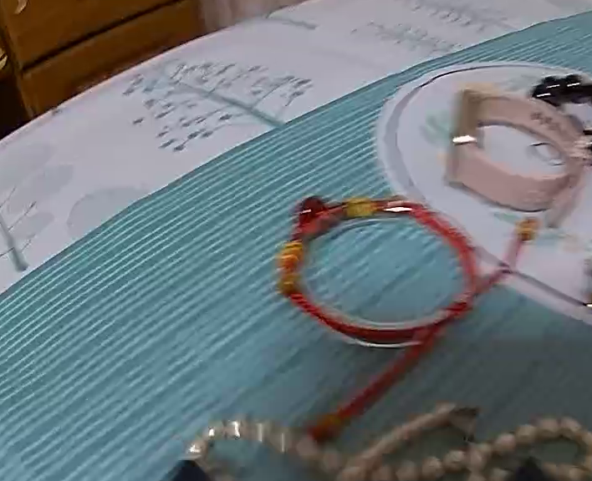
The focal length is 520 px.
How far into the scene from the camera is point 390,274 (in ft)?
0.53

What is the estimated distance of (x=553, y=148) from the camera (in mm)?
208

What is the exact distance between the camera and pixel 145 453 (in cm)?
12.4

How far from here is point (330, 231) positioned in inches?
6.96

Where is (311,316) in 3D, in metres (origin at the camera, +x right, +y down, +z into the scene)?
(0.005, 0.022, 0.150)

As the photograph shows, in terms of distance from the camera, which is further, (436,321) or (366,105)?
(366,105)

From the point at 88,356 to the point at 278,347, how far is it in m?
0.06

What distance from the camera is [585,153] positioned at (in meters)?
0.18

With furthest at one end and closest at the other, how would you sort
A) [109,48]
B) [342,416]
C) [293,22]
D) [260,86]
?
[109,48]
[293,22]
[260,86]
[342,416]

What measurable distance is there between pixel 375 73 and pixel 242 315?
17.2cm

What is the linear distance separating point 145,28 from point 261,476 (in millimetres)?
851

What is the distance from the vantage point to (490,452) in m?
0.11

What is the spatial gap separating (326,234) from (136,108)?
0.15 m

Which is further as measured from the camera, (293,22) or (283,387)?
(293,22)

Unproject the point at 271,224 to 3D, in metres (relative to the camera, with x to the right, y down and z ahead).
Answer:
(-0.009, -0.006, 0.183)

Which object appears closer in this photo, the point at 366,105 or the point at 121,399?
the point at 121,399

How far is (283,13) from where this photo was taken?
1.170 feet

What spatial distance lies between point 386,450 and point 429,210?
93mm

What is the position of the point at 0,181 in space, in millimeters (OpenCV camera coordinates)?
(-153, -37, 235)

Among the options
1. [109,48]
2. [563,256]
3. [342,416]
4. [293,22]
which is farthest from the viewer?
[109,48]

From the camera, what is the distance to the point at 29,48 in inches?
26.89

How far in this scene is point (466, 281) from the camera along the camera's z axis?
6.00 inches

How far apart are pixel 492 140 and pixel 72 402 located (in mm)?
194
